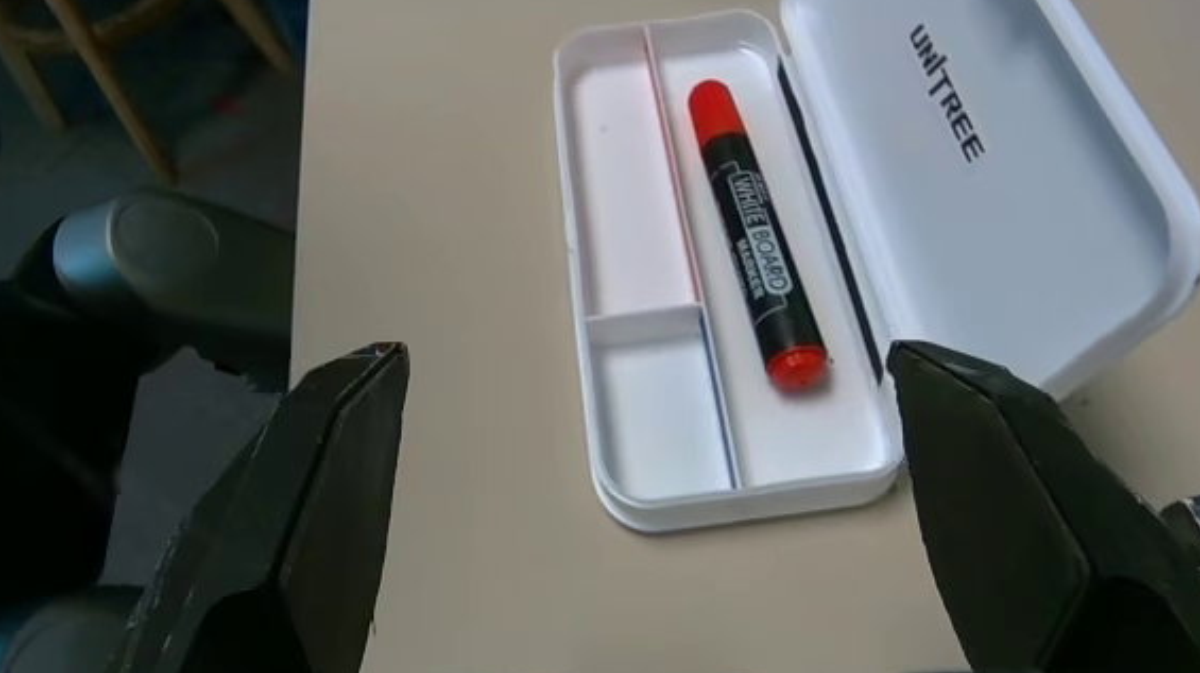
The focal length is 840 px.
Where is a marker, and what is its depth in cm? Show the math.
Position in the image: (778, 304)
Opposite edges: (729, 245), (777, 227)
Size in the image = √((777 − 729)² + (245 − 227)²) = 51 px
True size ≈ 1.6 cm
Distance = focal length × true size ÷ size in the image = 840 × 1.6 ÷ 51 = 26.4 cm
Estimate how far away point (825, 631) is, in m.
0.208
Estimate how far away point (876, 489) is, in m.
0.222
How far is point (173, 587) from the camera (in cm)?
7.5
